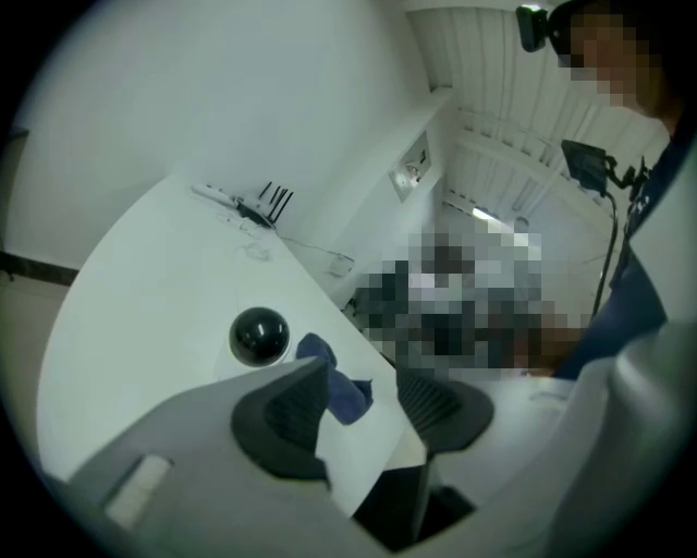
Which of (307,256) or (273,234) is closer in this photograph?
(273,234)

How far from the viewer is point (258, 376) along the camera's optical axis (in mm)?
61

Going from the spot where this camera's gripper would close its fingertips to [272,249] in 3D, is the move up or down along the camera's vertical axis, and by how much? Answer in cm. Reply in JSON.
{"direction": "up", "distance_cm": 16.1}

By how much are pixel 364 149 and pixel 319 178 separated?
1.473 feet

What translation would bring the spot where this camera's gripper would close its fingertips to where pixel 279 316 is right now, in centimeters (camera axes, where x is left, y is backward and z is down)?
(8.8, -5.1, -1.0)

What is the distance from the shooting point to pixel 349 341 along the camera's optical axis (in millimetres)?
399

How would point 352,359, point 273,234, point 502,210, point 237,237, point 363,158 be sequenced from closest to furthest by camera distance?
1. point 352,359
2. point 237,237
3. point 273,234
4. point 363,158
5. point 502,210

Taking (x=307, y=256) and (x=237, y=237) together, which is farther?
(x=307, y=256)

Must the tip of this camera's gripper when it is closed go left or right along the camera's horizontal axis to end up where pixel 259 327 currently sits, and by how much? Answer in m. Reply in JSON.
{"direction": "left", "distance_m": 0.100}

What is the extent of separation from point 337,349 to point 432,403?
1.030 feet

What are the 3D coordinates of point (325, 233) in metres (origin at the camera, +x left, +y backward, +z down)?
(0.240, -1.267, -0.339)

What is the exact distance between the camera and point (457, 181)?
230.0cm

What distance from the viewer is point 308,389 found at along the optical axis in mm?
72

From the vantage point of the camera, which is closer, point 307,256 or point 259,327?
point 259,327

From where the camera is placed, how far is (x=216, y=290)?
0.25 metres

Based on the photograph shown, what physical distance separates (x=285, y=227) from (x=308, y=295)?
0.83 metres

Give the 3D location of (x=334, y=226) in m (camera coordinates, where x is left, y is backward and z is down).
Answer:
(0.159, -1.243, -0.393)

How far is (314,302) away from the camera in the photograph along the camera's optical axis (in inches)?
18.46

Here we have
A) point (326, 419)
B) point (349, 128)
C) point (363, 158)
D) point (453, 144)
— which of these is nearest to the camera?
point (326, 419)

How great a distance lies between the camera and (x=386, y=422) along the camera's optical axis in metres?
0.23

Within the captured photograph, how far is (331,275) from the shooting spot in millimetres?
1488

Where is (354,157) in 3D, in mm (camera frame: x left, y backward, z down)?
(6, -1098, -916)

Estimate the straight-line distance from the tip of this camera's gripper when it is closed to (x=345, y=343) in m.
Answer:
0.29

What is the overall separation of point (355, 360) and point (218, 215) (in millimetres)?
694

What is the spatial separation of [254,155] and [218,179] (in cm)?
23.2

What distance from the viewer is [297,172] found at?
0.92m

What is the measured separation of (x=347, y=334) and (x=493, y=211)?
330.4cm
